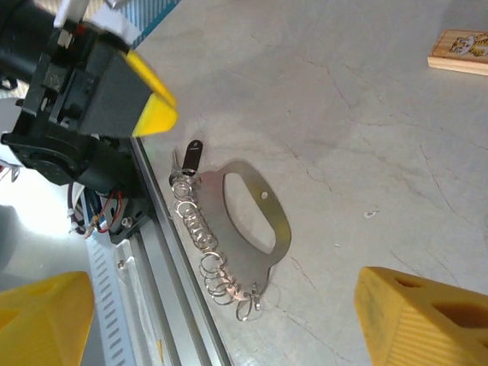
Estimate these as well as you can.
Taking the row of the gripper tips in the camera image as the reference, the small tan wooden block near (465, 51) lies above it.
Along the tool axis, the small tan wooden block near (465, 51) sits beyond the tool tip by 20.3 cm.
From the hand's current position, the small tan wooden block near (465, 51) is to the right.
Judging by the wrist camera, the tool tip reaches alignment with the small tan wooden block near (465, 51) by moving up.
